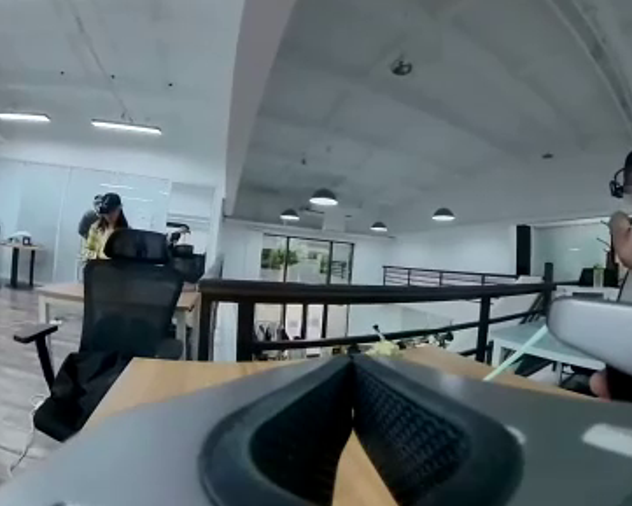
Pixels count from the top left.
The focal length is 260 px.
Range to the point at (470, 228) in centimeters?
626 centimeters
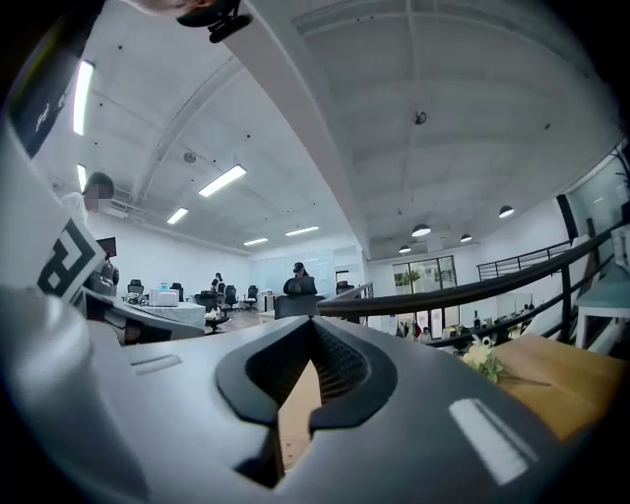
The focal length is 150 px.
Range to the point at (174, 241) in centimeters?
433 centimeters
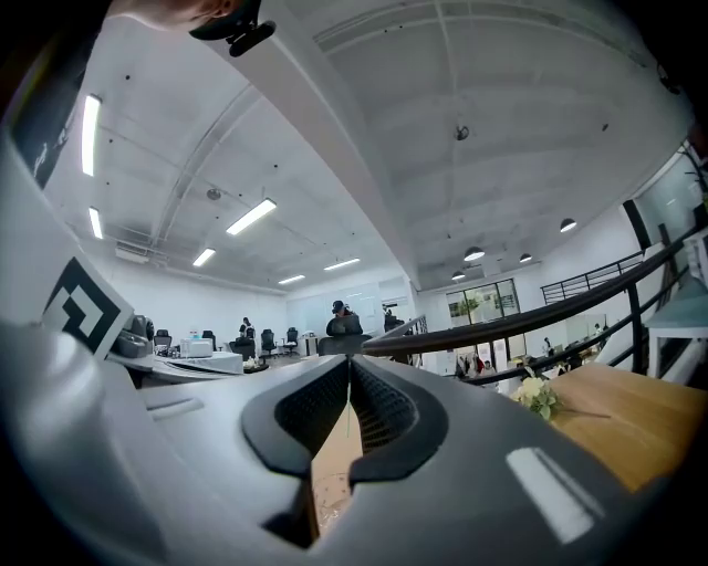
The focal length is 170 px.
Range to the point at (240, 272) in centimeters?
560 centimeters
